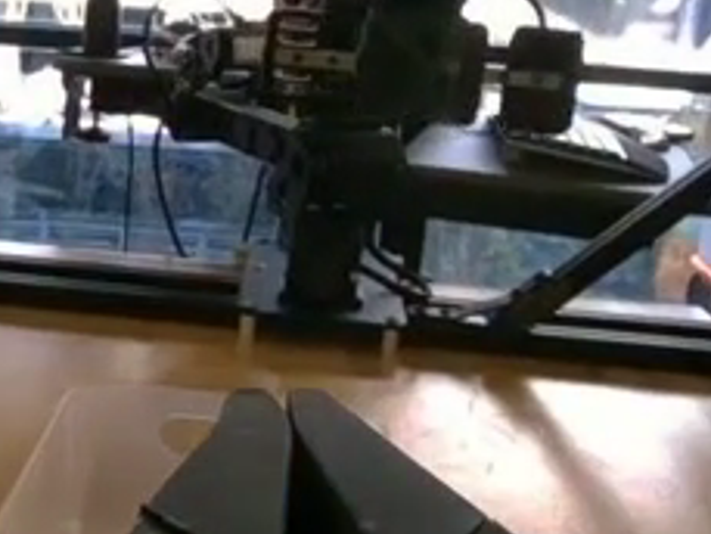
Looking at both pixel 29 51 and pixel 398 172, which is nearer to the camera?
pixel 398 172

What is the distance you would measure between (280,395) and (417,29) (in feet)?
0.806

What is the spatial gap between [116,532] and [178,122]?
53.9 cm

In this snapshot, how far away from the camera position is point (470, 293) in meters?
0.857

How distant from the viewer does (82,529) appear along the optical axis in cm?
44.0

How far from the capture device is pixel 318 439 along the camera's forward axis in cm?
9.1

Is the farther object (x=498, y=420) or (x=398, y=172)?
(x=398, y=172)

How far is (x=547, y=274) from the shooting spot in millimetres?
784

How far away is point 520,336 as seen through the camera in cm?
79.1

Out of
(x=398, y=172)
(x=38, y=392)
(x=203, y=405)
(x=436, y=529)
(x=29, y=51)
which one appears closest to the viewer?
(x=436, y=529)

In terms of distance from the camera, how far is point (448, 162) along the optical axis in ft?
3.599

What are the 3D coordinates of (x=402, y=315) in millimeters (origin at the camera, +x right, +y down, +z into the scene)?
(31, 36, 776)

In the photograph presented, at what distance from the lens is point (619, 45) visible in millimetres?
3319

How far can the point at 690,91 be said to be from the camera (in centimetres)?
329.8

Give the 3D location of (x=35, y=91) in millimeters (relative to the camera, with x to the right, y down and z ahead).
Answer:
(-984, -540, 2978)

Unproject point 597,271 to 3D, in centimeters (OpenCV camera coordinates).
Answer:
(17.2, 0.3, 77.4)

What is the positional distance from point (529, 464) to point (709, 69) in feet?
9.873

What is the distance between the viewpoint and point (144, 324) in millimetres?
757

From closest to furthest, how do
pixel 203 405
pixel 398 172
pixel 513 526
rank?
pixel 203 405 → pixel 513 526 → pixel 398 172

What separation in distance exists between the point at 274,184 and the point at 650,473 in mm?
337

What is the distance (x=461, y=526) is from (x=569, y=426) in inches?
24.10

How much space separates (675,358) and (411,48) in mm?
362

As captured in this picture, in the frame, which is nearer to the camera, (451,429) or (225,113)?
(451,429)
